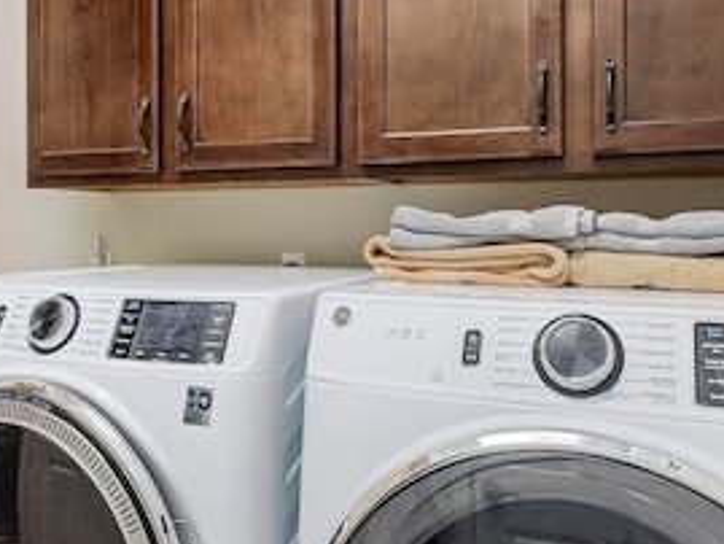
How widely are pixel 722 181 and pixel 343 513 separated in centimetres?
107

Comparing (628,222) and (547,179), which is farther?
(547,179)

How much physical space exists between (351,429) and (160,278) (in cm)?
63

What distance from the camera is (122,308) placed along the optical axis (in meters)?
1.20

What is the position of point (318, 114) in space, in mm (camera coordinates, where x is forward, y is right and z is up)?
(1503, -82, 325)

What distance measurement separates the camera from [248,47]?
1.58m

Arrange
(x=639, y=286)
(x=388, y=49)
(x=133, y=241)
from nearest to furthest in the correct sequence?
(x=639, y=286) < (x=388, y=49) < (x=133, y=241)

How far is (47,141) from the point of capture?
73.5 inches

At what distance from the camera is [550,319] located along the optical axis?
0.86 m

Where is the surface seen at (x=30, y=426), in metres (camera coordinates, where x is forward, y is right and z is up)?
(1.17, -0.49, -0.23)

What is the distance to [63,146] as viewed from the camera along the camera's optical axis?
184cm

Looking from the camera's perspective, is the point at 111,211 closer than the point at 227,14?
No

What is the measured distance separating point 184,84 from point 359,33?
1.45 feet

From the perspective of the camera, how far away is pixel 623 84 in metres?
1.22

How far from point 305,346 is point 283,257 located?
83 cm

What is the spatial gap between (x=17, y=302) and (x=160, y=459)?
41 centimetres

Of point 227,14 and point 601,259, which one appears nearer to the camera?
point 601,259

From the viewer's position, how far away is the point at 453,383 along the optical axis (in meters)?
0.89

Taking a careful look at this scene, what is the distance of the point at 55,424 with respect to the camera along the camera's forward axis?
1144 mm

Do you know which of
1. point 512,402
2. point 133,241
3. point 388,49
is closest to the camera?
point 512,402

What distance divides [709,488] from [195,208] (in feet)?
5.46

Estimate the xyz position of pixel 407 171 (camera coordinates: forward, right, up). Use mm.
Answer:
(1452, 96, 204)

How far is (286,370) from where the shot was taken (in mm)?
1105
